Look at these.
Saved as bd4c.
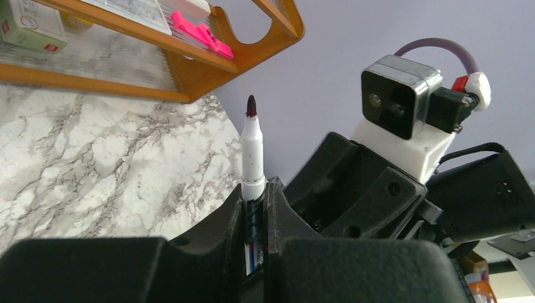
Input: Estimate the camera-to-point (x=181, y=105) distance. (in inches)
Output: 23.9 inches
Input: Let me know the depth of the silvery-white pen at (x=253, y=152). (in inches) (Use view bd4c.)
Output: 4.1 inches
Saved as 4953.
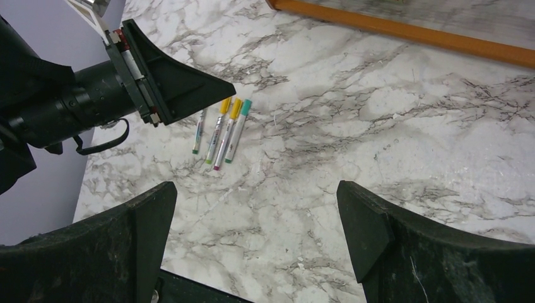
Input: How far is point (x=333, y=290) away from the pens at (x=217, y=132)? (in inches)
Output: 13.1 inches
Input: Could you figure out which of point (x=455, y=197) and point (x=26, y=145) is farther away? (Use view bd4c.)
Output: point (x=26, y=145)
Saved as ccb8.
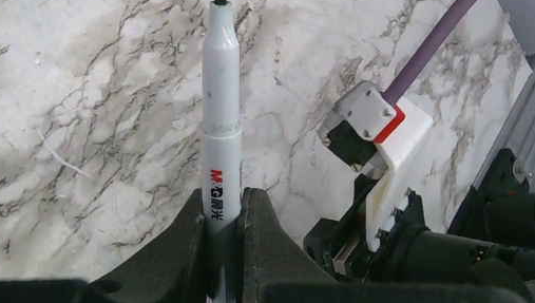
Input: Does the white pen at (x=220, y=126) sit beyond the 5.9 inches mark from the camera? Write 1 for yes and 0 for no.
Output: 0
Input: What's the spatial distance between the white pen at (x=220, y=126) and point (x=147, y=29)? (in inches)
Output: 9.4 inches
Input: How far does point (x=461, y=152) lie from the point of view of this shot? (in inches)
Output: 20.8 inches
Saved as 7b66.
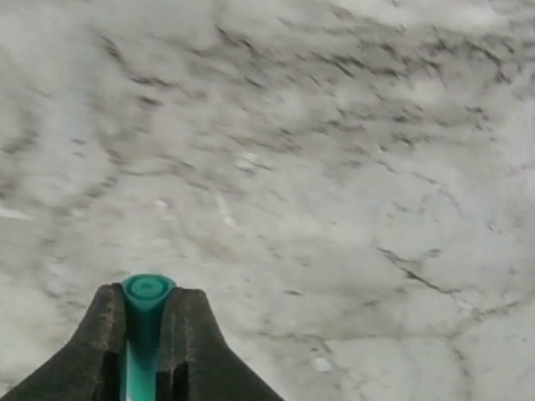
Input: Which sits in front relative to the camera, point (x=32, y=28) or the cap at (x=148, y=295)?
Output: the cap at (x=148, y=295)
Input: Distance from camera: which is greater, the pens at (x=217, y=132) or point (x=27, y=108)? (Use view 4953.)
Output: the pens at (x=217, y=132)
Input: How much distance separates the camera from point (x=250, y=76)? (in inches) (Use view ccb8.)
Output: 14.2 inches
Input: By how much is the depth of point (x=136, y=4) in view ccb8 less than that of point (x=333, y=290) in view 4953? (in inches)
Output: 3.0 inches
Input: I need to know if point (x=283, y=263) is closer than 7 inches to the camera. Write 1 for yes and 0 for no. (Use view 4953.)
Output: 0
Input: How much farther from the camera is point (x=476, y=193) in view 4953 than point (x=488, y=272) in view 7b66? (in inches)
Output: 4.6 inches
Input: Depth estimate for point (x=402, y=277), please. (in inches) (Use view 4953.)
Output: 3.1 inches
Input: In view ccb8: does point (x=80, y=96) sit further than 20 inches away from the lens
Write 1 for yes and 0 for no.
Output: 0
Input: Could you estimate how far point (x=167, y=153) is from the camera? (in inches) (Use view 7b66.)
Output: 9.1 inches
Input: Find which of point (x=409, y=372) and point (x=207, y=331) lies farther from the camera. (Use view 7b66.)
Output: point (x=409, y=372)
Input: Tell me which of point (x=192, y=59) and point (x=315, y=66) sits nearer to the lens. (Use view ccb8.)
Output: point (x=192, y=59)
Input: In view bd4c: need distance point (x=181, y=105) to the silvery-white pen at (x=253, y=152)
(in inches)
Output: 21.6 inches
